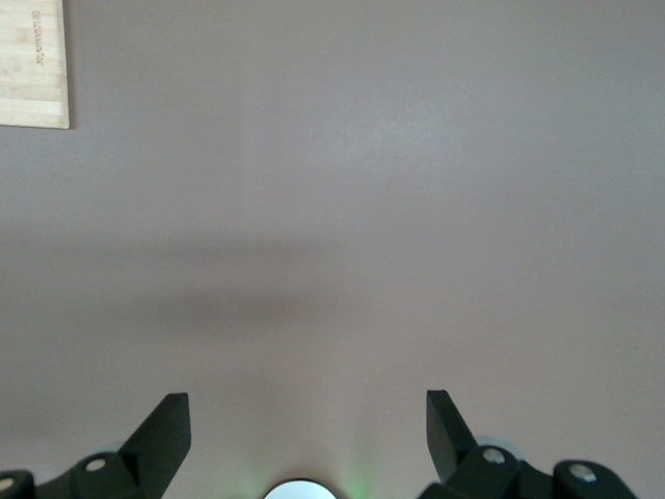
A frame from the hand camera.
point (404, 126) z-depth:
60.6 centimetres
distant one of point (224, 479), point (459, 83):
Point (224, 479)
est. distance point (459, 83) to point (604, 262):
37.0 centimetres
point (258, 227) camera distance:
63.2 centimetres
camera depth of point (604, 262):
64.6 centimetres
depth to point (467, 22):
58.1 centimetres
